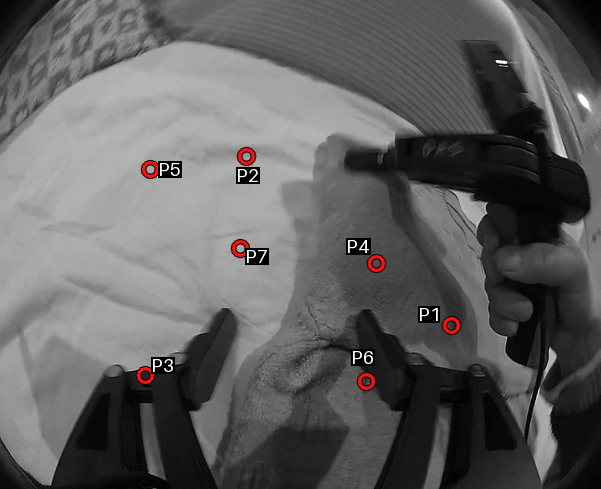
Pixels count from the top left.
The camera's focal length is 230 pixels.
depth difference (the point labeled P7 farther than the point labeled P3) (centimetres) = 7.3
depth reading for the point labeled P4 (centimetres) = 14.6
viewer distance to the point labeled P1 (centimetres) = 17.4
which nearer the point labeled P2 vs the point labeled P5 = point labeled P5
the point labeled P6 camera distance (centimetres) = 11.8
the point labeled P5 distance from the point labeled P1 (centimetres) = 28.4
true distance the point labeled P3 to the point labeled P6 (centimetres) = 11.6
